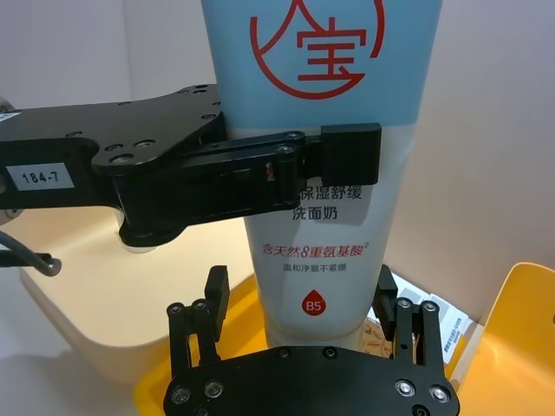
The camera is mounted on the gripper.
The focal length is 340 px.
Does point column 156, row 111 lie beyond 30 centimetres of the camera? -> Nope
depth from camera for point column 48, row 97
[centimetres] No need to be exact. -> Roughly 59 centimetres
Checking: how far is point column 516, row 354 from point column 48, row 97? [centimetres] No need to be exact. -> Roughly 79 centimetres
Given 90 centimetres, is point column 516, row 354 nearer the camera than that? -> Yep
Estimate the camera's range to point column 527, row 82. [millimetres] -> Roughly 309 millimetres
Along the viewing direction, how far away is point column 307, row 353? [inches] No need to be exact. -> Roughly 4 inches
